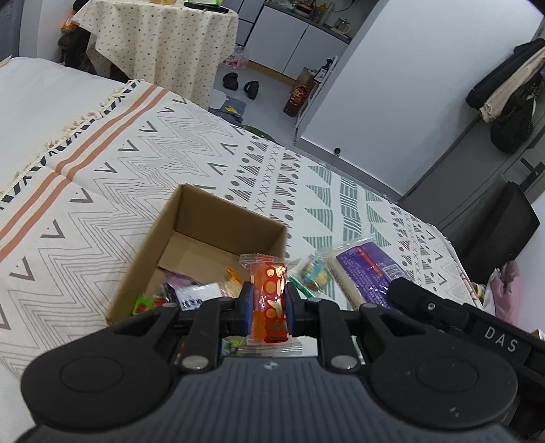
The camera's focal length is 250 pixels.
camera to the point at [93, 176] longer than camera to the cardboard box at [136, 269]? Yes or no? Yes
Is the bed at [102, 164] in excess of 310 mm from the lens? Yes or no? Yes
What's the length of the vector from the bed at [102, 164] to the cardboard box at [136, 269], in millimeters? Around 292 mm.
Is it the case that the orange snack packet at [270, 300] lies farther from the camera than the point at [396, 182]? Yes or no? No
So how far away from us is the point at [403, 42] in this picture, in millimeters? That's 985 mm.
